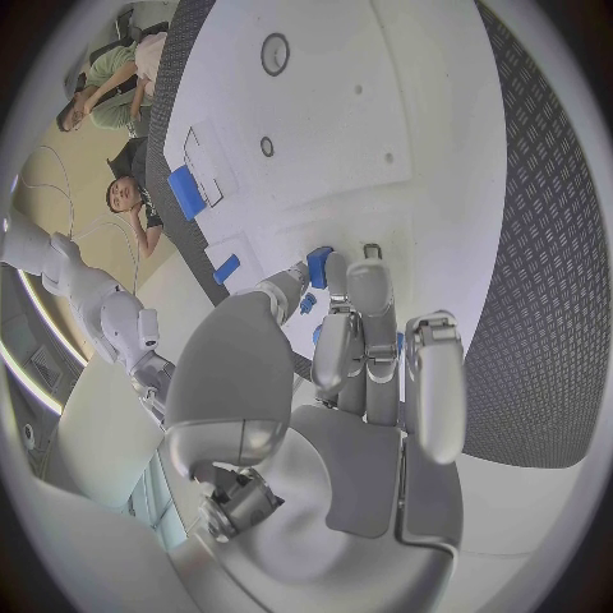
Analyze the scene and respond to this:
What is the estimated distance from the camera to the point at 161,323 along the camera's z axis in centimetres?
116.1

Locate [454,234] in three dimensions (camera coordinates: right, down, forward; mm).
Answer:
(76, -32, 70)

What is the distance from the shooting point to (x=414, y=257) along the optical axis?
9.1cm

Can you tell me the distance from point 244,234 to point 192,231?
232 mm

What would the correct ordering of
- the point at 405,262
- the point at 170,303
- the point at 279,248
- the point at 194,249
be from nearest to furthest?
the point at 405,262, the point at 279,248, the point at 194,249, the point at 170,303

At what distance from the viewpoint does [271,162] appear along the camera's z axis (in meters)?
0.10

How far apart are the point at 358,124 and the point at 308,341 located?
0.784 ft

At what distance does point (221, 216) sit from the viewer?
0.20 metres

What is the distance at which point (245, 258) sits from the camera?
20.4 cm

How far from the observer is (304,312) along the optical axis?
0.609 ft

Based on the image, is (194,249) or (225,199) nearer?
(225,199)

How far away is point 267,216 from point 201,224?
18.9 centimetres

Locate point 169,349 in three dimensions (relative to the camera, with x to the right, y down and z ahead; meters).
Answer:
(-1.214, 0.268, 1.193)

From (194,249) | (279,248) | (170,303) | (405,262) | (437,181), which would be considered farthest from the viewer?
(170,303)

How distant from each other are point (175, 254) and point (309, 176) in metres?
1.64

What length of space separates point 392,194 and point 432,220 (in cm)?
2.4

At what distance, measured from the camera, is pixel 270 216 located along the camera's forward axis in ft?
0.47

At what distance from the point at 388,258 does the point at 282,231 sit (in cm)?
9.1

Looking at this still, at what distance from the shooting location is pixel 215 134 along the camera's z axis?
0.11 m

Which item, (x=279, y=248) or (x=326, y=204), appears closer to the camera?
(x=326, y=204)

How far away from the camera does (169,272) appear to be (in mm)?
1197

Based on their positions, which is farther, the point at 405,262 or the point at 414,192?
the point at 405,262

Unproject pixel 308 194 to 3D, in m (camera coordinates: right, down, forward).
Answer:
(-0.001, -0.061, 0.105)
